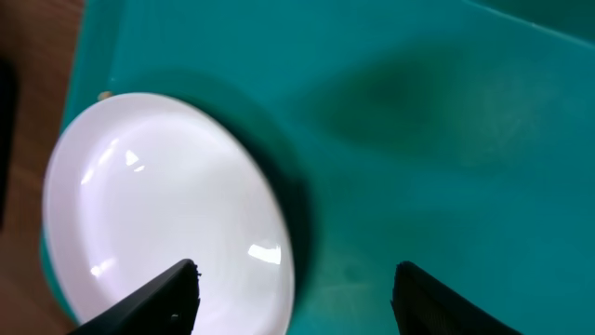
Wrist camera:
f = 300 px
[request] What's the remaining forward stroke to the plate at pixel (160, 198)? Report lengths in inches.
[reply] 3.7
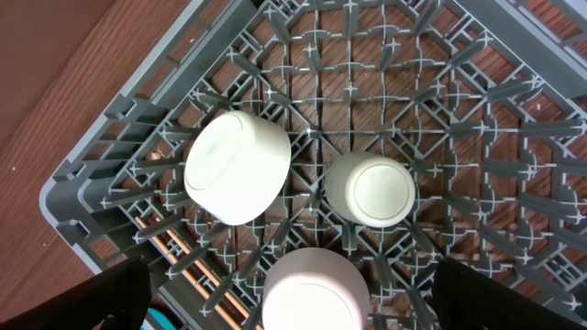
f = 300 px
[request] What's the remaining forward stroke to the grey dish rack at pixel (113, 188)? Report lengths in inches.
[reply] 11.0
